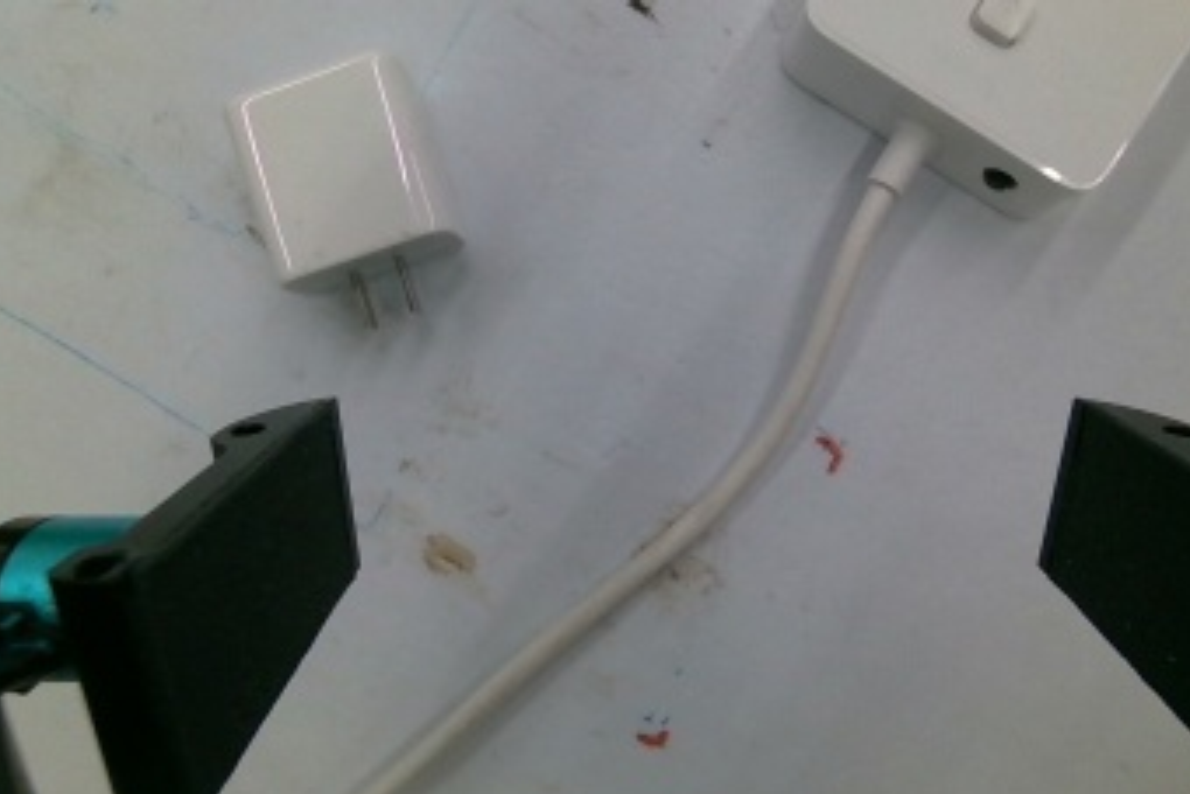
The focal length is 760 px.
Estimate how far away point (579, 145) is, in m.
0.213
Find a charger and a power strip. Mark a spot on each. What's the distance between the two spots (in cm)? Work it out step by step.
Charger: pixel (341, 166), depth: about 18.8 cm
Power strip: pixel (1009, 82), depth: about 18.2 cm
Offset across the image: about 16.4 cm
Depth offset = 18.8 - 18.2 = 0.6 cm
Straight-line distance = sqrt(offset across the image^2 + depth offset^2) = sqrt(16.4^2 + 0.6^2) = 16.4 cm
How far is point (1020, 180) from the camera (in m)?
0.190
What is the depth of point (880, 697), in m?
0.217
